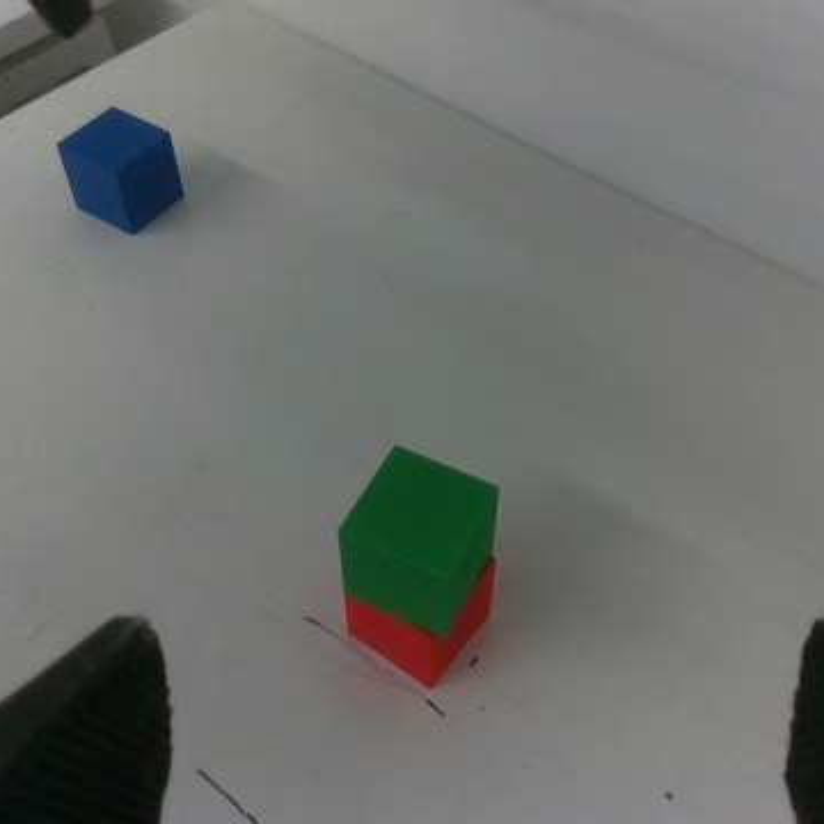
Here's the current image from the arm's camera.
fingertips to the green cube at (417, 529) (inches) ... 12
